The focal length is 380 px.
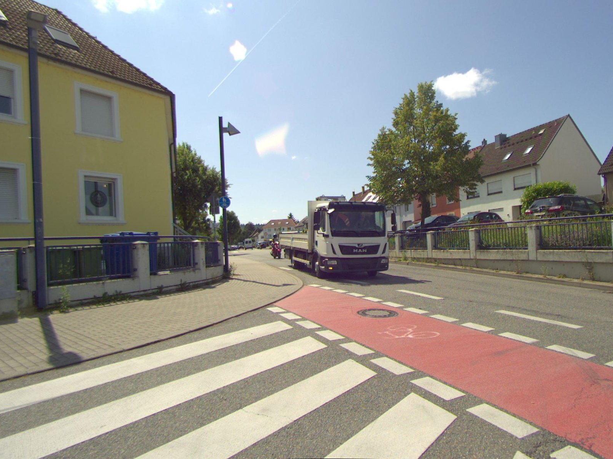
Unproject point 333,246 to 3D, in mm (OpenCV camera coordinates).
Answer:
(898, 523, 12282)

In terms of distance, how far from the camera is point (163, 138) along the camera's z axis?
18684 mm

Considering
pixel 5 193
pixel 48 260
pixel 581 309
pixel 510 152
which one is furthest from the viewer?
pixel 510 152

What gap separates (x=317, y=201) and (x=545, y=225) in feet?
26.1

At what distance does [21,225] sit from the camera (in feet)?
41.0

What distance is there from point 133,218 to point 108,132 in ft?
10.7

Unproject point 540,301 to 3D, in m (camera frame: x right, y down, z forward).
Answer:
(5.02, 1.49, 7.76)

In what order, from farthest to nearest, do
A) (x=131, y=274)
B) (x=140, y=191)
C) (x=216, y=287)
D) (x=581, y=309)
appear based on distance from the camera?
(x=140, y=191) > (x=216, y=287) > (x=131, y=274) > (x=581, y=309)

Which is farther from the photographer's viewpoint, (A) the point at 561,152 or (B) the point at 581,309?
(A) the point at 561,152

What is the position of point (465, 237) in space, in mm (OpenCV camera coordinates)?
(6640, 317, 15304)

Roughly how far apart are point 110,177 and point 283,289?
9131 mm

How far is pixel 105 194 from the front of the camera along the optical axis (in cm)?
1786

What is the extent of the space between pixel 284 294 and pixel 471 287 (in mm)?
4992

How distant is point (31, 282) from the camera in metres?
7.76

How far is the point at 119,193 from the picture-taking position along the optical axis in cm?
1487

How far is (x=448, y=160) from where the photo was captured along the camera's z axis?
18762 millimetres

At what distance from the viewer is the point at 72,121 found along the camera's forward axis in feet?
45.3

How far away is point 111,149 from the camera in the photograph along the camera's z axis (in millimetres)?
14751

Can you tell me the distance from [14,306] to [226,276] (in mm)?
6539

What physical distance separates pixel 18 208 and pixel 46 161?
1725 mm

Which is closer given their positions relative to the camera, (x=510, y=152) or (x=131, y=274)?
(x=131, y=274)

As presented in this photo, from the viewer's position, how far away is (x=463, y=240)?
15291 mm

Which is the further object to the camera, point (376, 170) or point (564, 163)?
point (564, 163)
